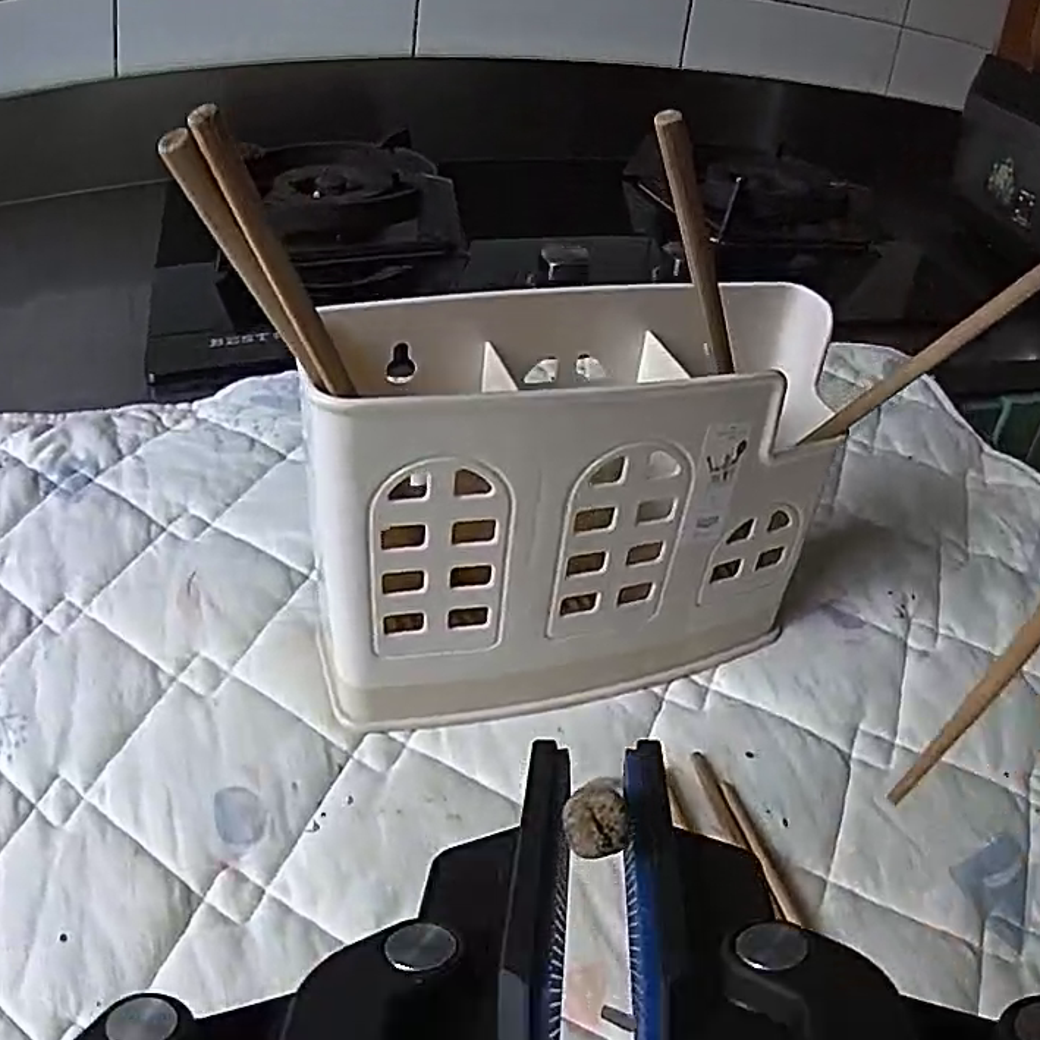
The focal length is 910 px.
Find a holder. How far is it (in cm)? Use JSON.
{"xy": [577, 499], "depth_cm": 28.1}
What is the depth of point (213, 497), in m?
0.411
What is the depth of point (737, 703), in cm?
36.1
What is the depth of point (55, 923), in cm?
23.7
